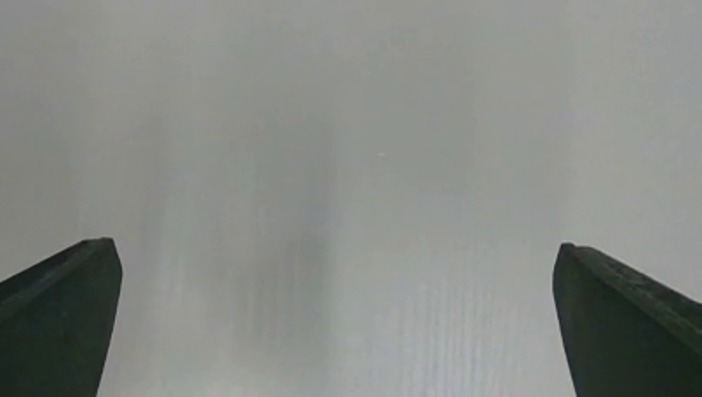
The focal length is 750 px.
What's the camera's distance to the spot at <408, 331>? 283 mm
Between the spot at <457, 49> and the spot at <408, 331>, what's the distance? 112 mm
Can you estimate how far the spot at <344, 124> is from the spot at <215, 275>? 73 mm
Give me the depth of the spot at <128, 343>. 254 mm
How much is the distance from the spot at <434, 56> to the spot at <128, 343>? 155 mm
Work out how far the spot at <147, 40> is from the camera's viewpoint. 262 mm
